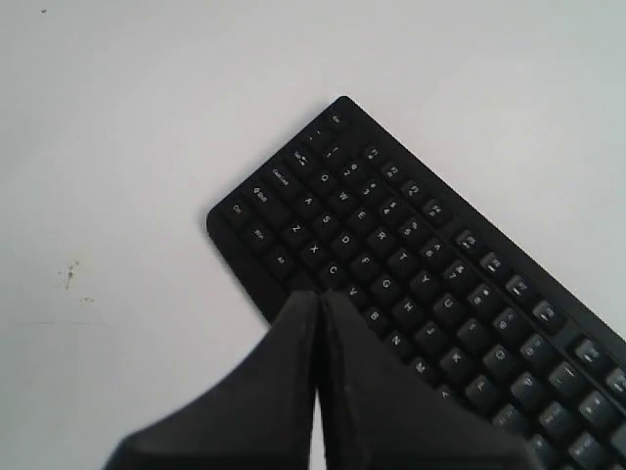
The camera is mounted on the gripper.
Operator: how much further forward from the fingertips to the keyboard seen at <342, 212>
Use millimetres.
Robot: 199 millimetres
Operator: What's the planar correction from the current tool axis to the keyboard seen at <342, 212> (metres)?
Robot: 0.021 metres to the right; 0.036 metres down
